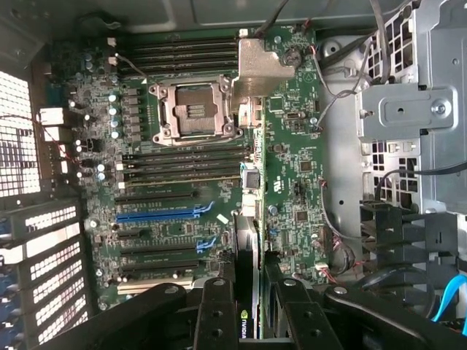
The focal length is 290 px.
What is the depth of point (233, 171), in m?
0.331
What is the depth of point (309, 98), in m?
0.332
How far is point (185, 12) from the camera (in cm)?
29.0
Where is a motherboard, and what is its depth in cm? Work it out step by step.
Pixel: (174, 165)
Edges: (76, 176), (322, 151)
Span in the image = √((322 − 76)² + (176 − 151)²) = 247 px
Physical span ≈ 28.2 cm
Depth = focal length × physical span ÷ span in the image = 290 × 28.2 ÷ 247 = 33.1 cm
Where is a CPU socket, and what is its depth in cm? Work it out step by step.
Pixel: (193, 103)
Edges: (192, 77), (198, 141)
Span in the image = √((198 − 192)² + (141 − 77)²) = 64 px
Physical span ≈ 7.3 cm
Depth = focal length × physical span ÷ span in the image = 290 × 7.3 ÷ 64 = 33.1 cm
